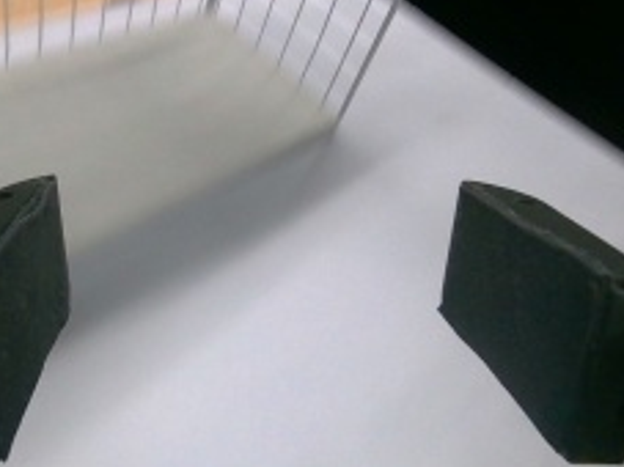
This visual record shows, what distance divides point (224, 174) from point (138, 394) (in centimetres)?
16.4

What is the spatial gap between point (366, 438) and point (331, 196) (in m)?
0.17

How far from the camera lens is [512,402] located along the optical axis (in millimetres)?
372

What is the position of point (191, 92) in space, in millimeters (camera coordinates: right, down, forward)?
(-91, -106, 437)

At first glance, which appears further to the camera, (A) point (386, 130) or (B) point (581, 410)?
(A) point (386, 130)

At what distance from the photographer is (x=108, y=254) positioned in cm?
32.9

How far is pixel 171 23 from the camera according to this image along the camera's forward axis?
19.38 inches

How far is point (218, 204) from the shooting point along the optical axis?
0.39 meters

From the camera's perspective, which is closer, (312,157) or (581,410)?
(581,410)

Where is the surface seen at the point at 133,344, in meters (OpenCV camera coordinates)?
(-0.094, 0.059, 0.304)

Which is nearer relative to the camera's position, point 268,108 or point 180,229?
point 180,229

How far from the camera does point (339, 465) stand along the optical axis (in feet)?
1.00

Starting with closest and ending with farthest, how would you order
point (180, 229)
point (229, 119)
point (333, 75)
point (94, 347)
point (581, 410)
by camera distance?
point (581, 410), point (94, 347), point (180, 229), point (229, 119), point (333, 75)

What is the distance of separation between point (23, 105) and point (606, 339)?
14.78 inches

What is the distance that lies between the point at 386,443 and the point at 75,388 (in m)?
0.16

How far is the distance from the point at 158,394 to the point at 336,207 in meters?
0.19

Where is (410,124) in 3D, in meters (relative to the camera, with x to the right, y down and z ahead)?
(0.082, -0.093, 0.528)

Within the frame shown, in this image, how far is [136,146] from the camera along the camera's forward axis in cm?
37.8

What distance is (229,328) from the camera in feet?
1.09

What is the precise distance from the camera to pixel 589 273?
8.2 cm

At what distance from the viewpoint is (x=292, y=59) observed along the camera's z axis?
1.732 ft

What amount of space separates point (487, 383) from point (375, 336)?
73 mm

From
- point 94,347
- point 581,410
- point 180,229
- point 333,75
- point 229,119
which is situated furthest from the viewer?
point 333,75
